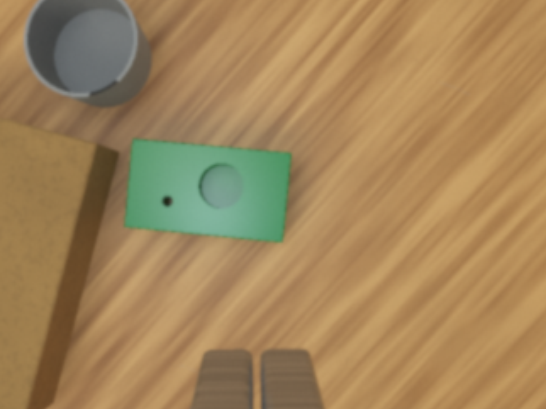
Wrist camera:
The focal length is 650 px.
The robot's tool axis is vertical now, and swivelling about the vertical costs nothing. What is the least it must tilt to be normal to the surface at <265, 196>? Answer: 0°
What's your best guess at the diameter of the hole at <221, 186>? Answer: 0.7 inches
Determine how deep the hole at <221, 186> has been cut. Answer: 0.3 inches
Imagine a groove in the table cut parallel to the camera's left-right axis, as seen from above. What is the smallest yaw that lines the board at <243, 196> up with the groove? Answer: 5°
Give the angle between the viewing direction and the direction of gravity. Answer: 1°
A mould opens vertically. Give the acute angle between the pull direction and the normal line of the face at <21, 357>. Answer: 0°
